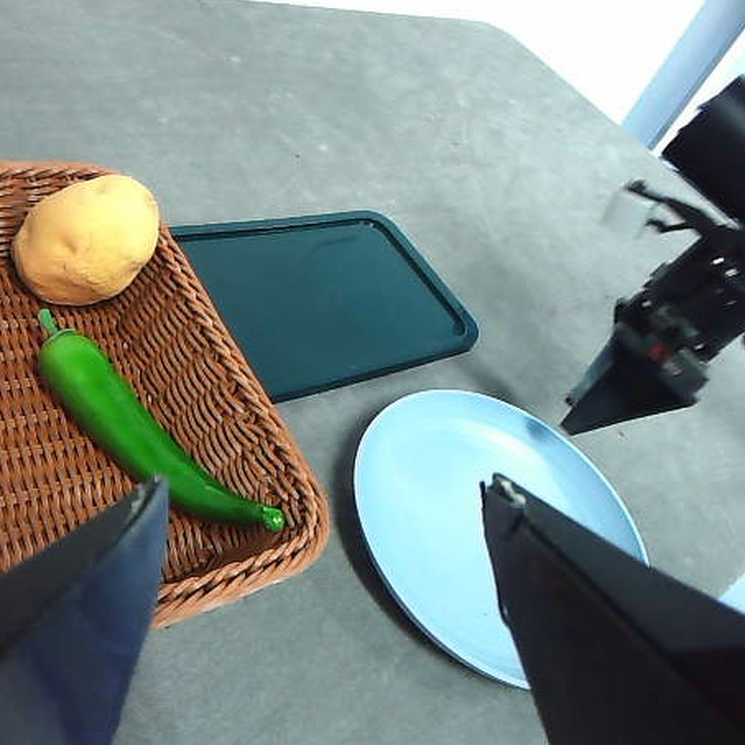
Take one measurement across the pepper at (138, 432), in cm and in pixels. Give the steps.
Real size ≈ 13.9 cm
Endpoints: (42, 345), (240, 524)
Size in pixels = sqrt((240 - 42)^2 + (524 - 345)^2) = 267 px
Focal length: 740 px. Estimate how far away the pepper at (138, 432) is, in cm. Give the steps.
Depth = focal length * real size / size in pixels = 740 * 13.9 / 267 = 38.5 cm
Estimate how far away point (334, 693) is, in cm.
36.6
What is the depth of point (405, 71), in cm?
91.6
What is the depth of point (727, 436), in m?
0.643
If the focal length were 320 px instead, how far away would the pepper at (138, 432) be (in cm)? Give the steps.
Depth = focal length * real size / size in pixels = 320 * 13.9 / 267 = 16.7 cm
